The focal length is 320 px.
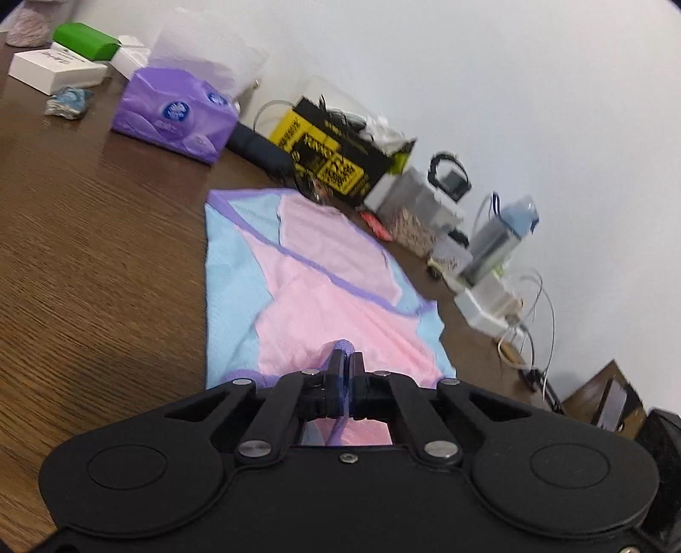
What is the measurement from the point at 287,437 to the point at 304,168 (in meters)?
0.491

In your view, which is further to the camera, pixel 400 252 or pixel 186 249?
pixel 400 252

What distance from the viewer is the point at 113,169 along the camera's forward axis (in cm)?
21.0

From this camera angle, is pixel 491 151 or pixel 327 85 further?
pixel 491 151

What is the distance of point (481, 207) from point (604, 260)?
21.62 inches

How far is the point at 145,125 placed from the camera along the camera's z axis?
0.832 feet

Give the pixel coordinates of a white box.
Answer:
[55, 70]

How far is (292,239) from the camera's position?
0.321m

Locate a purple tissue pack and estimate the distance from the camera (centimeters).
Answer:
(174, 114), 26.2 centimeters

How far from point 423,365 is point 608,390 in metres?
0.325

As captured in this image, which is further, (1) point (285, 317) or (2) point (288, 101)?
(2) point (288, 101)

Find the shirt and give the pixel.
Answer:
[323,297]

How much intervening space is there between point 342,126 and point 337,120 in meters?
0.013

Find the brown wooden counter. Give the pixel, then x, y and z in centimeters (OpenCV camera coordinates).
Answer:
(93, 238), at (-16.5, -2.6, 15.6)

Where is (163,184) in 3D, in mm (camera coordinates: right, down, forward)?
(-169, -87, 247)

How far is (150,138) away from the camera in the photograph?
0.878 feet

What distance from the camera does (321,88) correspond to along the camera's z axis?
485 millimetres

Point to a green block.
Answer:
(85, 41)

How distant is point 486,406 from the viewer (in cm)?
8.0

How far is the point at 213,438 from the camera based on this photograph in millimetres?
61

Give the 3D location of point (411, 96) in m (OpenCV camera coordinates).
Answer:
(0.119, -0.340, 0.514)

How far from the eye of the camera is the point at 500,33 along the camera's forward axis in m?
0.431
